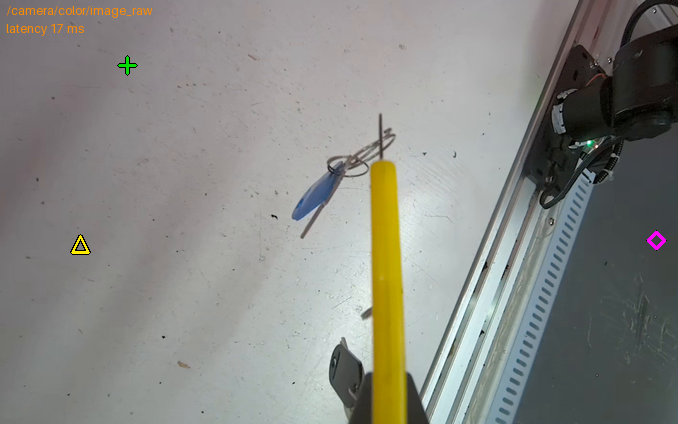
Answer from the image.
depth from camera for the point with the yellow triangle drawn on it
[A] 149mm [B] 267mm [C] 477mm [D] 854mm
[B]
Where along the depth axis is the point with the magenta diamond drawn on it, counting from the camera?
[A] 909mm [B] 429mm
[B]
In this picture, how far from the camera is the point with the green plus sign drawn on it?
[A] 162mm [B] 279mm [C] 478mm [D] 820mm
[B]
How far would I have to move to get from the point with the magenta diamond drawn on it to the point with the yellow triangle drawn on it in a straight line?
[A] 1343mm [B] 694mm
[B]
